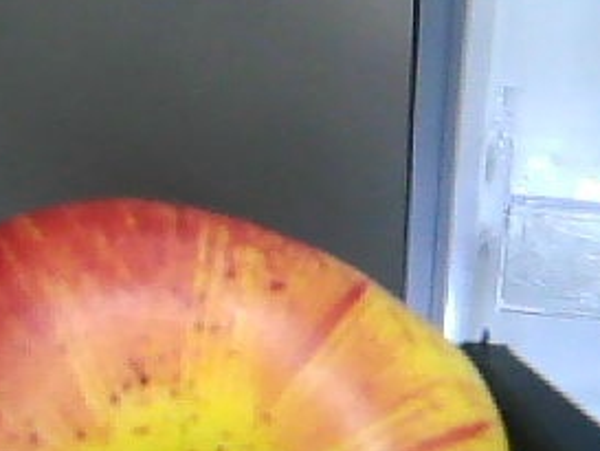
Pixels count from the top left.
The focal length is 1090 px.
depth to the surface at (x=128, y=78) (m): 1.8
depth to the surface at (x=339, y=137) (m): 1.7
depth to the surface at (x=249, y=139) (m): 1.7
